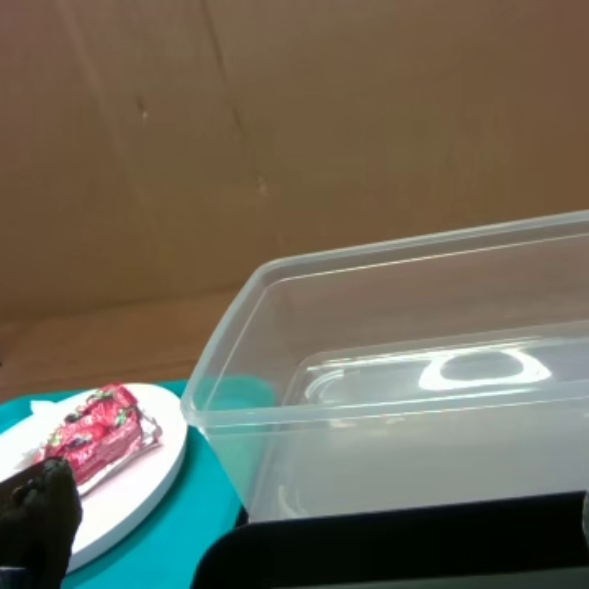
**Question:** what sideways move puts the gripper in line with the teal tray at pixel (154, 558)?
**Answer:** Left by 11 cm.

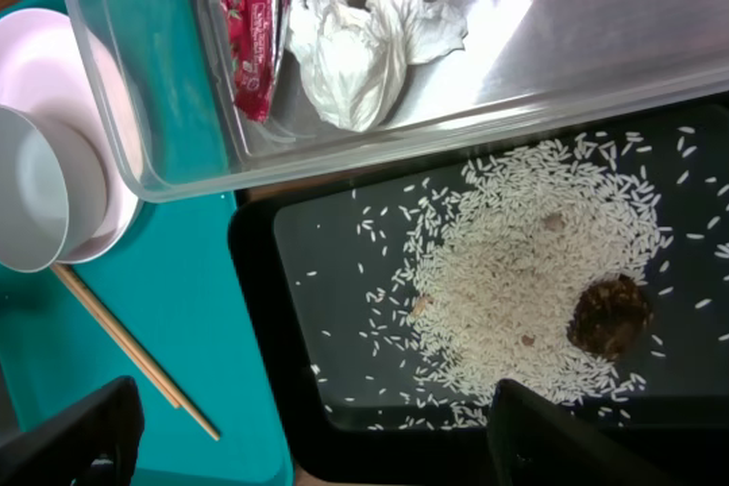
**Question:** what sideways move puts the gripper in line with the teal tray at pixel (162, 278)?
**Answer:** Left by 12 cm.

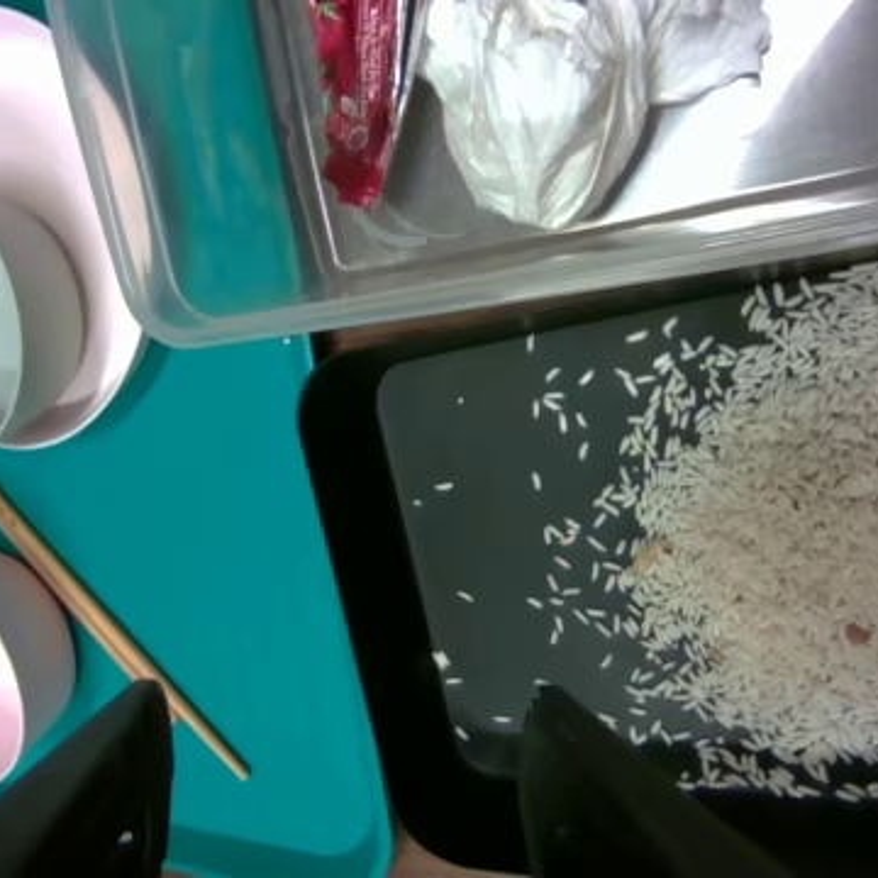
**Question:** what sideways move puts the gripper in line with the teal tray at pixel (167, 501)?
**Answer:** Left by 8 cm.

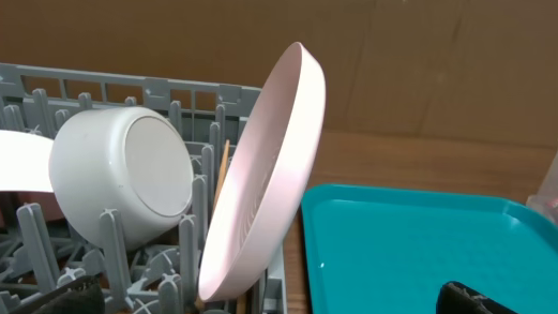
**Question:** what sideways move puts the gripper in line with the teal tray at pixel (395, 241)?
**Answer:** Right by 13 cm.

